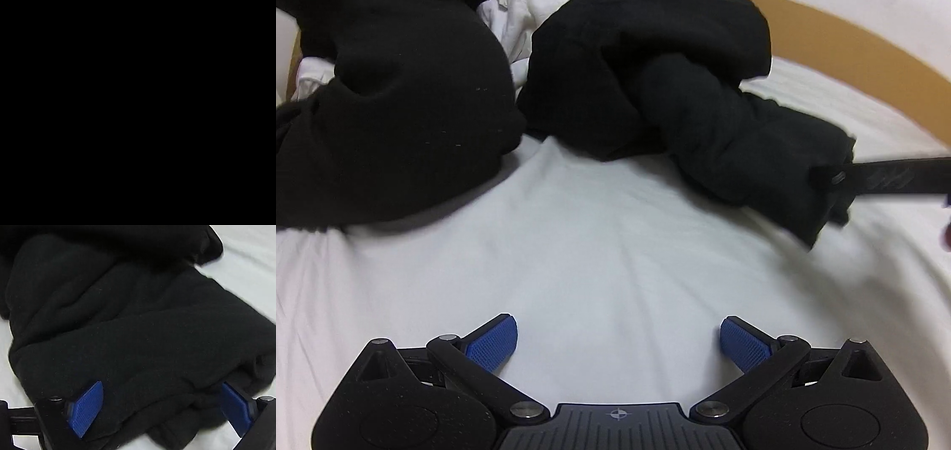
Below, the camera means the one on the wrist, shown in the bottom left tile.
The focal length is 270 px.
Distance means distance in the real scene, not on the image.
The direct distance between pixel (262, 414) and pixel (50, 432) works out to 7.0 cm.
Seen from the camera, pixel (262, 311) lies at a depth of 30.3 cm.
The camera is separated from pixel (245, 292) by 34.0 cm.
